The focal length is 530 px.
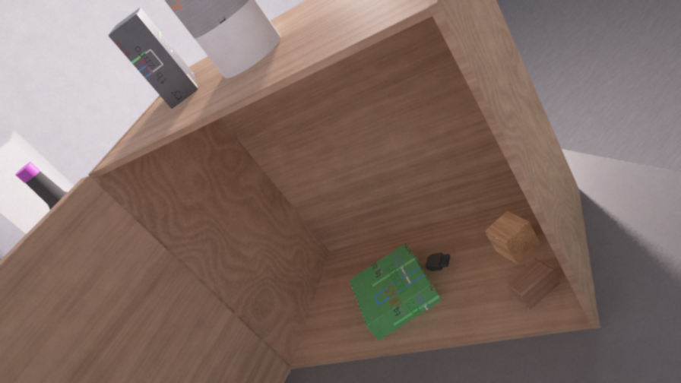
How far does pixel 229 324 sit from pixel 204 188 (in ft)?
0.480

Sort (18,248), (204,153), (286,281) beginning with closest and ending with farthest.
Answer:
(18,248), (204,153), (286,281)

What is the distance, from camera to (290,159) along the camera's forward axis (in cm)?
64.6

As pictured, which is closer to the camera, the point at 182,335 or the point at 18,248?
the point at 18,248

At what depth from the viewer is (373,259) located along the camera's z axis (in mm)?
674

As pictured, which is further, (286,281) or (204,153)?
(286,281)

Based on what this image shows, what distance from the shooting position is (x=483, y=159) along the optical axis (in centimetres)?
58.2

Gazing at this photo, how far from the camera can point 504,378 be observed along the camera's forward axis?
463 mm

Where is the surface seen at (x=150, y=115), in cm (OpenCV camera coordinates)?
(-18.3, -7.4, 51.3)

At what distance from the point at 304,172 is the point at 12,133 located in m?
1.579

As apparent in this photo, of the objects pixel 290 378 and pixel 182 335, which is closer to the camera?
pixel 182 335

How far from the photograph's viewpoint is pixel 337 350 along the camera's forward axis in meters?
0.591

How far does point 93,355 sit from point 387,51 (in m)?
0.381

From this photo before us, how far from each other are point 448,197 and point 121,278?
36.4 centimetres

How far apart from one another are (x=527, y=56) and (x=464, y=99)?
182.0cm

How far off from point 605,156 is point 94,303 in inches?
57.25

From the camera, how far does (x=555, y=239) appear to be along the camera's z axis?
0.396 metres

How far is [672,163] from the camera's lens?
137.2 cm

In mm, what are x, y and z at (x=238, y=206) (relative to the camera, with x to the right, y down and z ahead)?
(-117, 17, 611)

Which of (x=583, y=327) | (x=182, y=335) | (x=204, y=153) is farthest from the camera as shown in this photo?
(x=204, y=153)

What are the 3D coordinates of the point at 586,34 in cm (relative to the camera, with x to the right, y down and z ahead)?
(94.9, -60.6, 205.8)

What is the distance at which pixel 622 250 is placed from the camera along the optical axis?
1.616ft

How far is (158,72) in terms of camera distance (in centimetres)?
46.3
